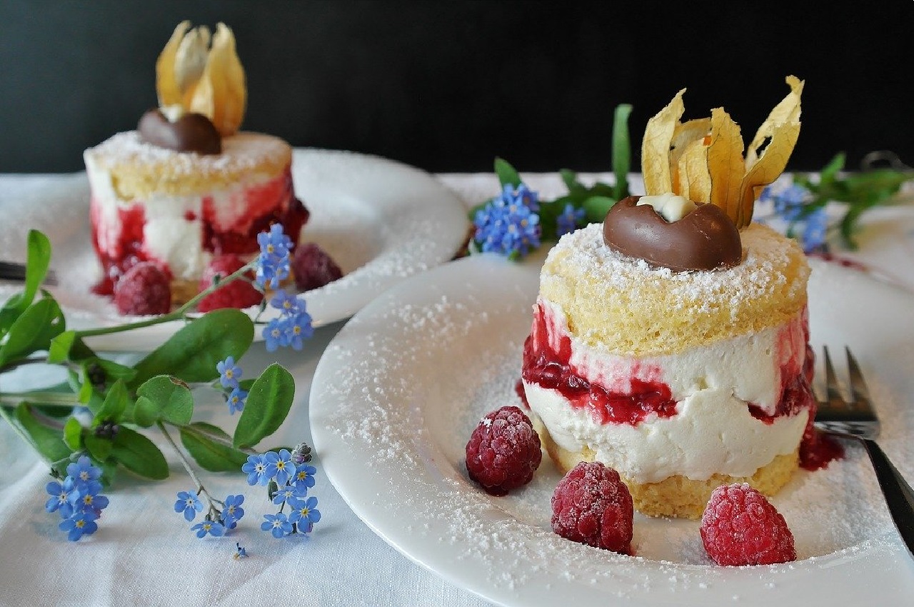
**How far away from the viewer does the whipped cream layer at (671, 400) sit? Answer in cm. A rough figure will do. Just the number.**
34

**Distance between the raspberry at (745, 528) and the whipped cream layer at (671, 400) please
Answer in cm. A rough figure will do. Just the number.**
4

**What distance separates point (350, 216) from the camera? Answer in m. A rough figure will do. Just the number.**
0.53

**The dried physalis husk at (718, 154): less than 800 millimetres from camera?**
yes

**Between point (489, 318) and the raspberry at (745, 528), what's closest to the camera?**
raspberry at (745, 528)

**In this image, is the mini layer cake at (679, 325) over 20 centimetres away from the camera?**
yes

